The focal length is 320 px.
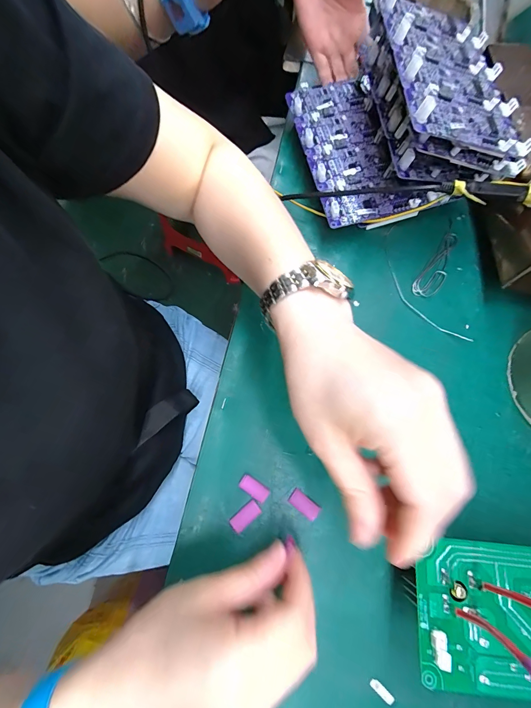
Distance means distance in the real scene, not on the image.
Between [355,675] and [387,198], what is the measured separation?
0.401 metres

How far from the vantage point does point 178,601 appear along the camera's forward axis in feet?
0.615

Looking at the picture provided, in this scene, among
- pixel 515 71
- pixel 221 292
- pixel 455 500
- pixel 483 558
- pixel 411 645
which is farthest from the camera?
pixel 221 292

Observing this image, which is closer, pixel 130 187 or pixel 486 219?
pixel 130 187

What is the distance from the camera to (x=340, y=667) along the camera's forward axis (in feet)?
0.773

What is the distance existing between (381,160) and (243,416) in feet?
0.961

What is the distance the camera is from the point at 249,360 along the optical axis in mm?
306

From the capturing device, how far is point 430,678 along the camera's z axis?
7.53 inches

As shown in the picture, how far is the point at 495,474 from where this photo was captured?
27.7 cm

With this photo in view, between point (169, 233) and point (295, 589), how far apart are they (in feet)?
3.719

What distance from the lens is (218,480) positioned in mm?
271

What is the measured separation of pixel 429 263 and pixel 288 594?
0.318m

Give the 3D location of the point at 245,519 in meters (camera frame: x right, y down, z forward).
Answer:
(-0.016, 0.133, 0.259)

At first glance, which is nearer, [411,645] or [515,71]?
[411,645]

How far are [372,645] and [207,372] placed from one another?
328 millimetres

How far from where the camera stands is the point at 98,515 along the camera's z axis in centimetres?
32.2

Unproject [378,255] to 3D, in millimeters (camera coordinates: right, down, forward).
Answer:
(118, -103, 338)

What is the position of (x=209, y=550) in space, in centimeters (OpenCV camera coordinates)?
(-4.5, 15.6, 25.5)

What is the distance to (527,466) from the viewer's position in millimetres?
280

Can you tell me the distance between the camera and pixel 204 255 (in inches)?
42.94

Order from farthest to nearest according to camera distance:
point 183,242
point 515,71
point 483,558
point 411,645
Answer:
point 183,242, point 515,71, point 411,645, point 483,558

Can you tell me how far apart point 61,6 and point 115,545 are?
1.571ft

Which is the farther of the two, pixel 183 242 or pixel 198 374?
pixel 183 242
